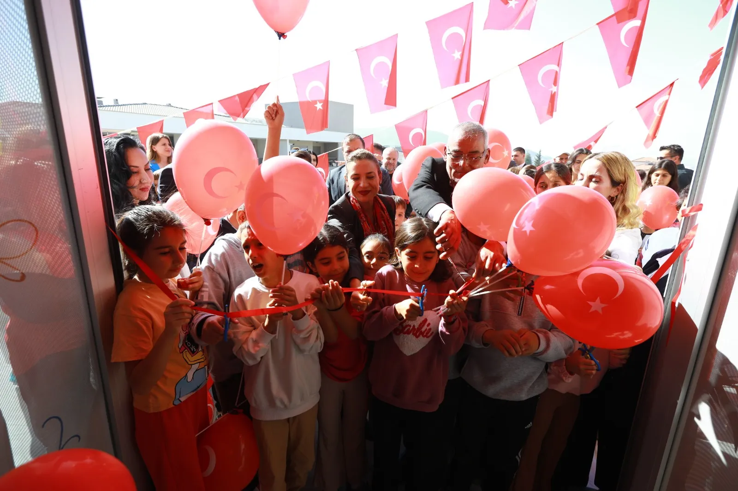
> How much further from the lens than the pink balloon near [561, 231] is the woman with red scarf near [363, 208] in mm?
789 millimetres, approximately.
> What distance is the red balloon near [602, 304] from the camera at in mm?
Depth: 1108 millimetres.
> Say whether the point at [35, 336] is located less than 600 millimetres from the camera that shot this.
nope
